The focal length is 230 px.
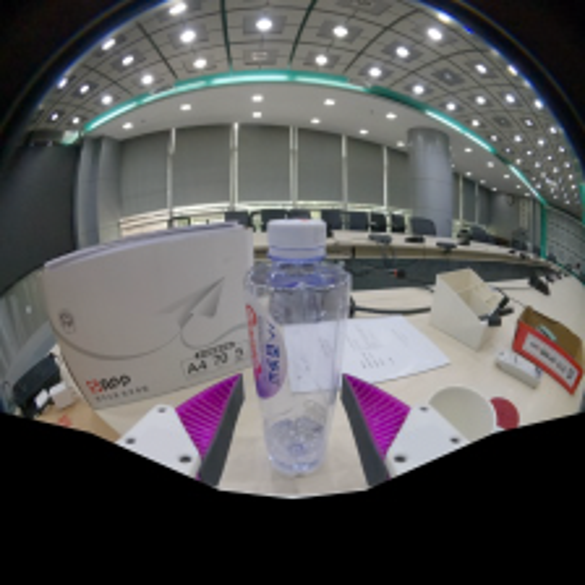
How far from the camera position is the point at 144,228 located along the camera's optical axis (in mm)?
3959

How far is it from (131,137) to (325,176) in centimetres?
466.3

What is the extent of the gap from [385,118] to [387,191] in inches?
100.20

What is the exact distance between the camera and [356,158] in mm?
4932

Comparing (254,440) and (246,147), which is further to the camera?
(246,147)

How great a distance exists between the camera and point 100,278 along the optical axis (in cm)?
18.1

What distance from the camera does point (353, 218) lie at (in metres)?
5.01

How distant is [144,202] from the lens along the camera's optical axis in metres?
3.77

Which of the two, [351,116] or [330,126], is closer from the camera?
[351,116]

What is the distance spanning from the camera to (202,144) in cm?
376.2

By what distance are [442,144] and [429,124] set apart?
1.679 ft

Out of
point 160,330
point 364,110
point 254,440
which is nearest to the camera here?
point 254,440

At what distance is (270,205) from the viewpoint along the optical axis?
4.81 meters

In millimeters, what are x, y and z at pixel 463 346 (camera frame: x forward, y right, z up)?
(375, 362, -117)

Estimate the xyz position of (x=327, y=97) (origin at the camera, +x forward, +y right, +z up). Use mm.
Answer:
(2680, 558, 3188)

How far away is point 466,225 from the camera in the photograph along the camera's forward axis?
21.879 feet

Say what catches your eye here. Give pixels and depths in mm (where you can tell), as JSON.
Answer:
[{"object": "counter", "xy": [419, 387], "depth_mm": 290}, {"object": "upright clear water bottle", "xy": [296, 340]}, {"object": "paper box", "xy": [144, 319], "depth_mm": 229}]

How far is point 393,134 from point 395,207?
2280mm
